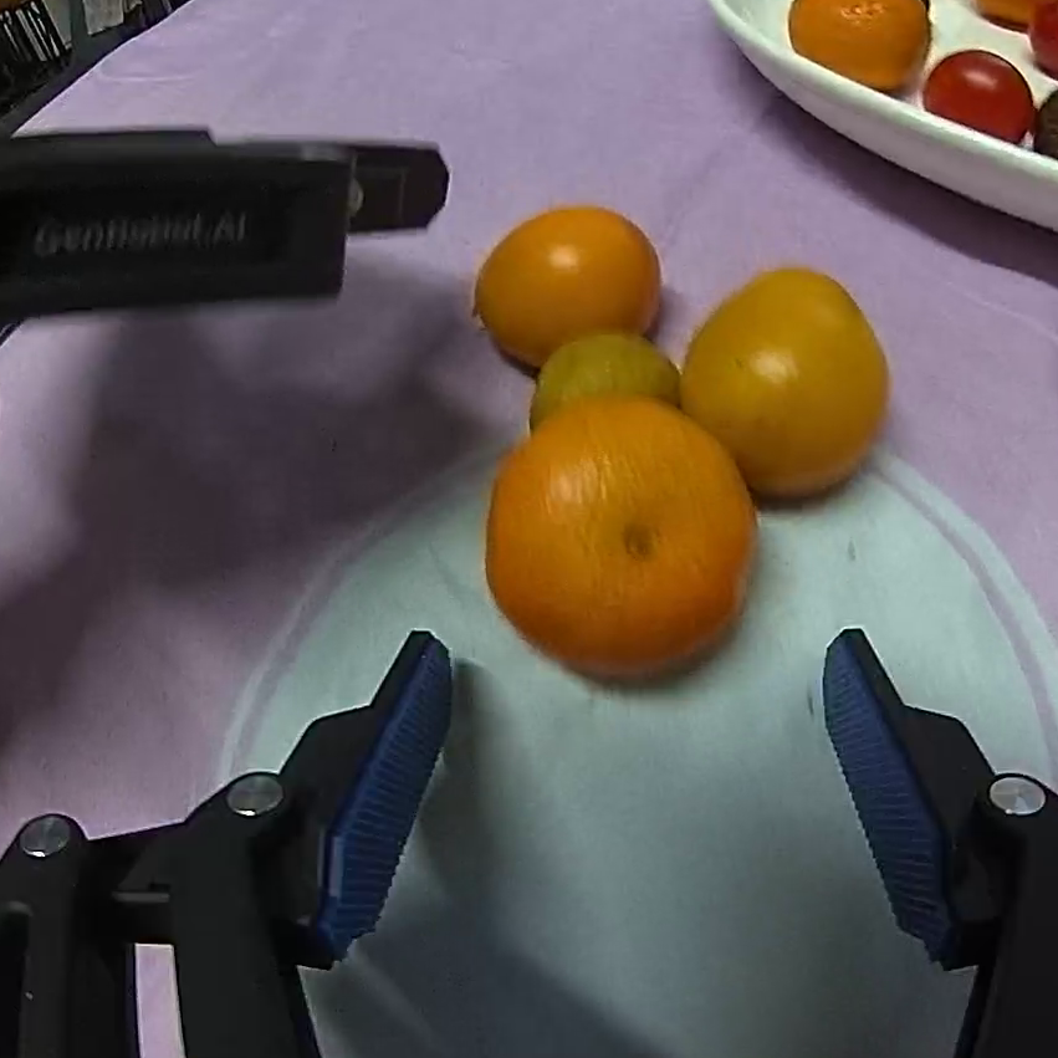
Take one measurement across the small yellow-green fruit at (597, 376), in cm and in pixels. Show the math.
True size ≈ 2.5 cm
Edges: (535, 388), (673, 362)
Apparent size = √((673 - 535)² + (388 - 362)²) = 140 px
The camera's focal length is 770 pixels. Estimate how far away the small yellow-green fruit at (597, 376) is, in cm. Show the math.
Distance = focal length × true size / apparent size = 770 × 2.5 / 140 = 13.8 cm
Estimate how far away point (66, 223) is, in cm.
7.0
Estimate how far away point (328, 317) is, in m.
0.185
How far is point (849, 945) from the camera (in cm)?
9.7
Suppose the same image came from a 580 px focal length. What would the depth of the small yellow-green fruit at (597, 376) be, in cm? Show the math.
Distance = focal length × true size / apparent size = 580 × 2.5 / 140 = 10.4 cm
